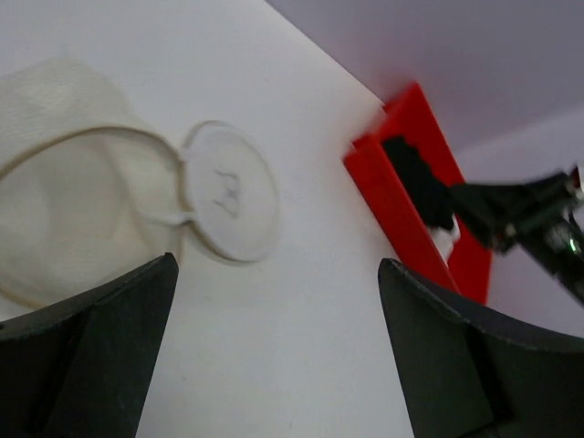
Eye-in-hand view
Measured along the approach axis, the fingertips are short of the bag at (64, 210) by 10.0 cm.
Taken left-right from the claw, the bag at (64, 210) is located 17.4 cm to the left.
